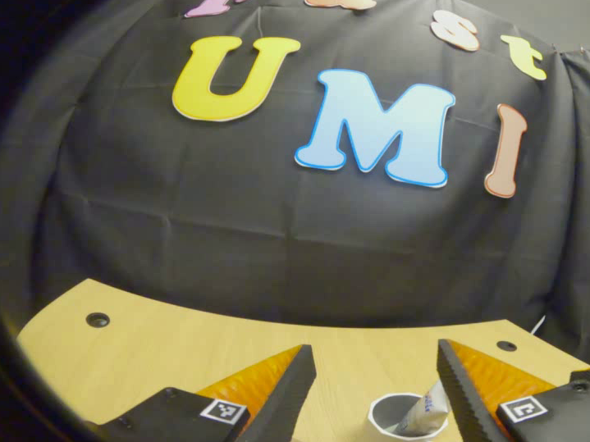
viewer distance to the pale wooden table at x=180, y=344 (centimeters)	41.9
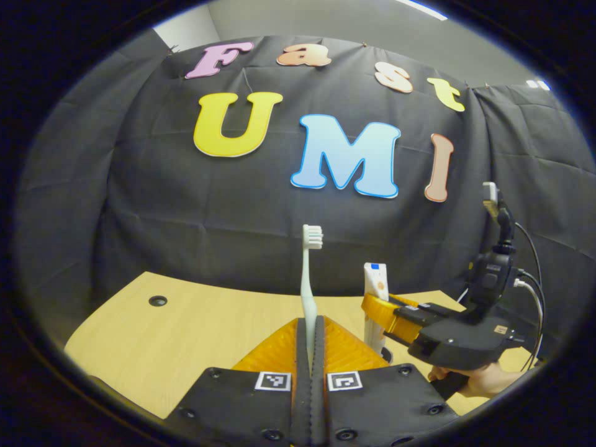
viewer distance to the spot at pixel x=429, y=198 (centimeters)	73.1
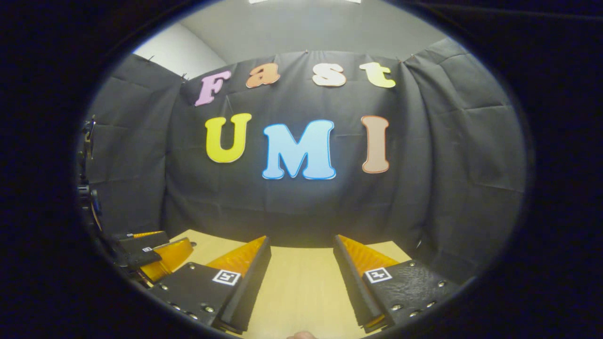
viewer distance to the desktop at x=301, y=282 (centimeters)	39.2
